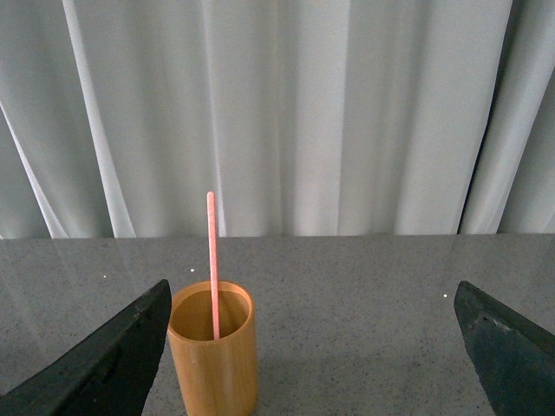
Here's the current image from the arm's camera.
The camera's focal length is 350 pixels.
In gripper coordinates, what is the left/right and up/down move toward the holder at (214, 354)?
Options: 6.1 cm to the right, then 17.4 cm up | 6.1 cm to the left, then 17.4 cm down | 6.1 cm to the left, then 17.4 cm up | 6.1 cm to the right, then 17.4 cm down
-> 6.1 cm to the left, then 17.4 cm down
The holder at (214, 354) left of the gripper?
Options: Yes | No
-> Yes
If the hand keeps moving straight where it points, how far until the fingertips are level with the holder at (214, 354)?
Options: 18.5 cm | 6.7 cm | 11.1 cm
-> 11.1 cm
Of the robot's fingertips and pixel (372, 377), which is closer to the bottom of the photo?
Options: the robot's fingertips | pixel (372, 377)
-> pixel (372, 377)
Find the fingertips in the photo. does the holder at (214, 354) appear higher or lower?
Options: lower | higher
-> lower
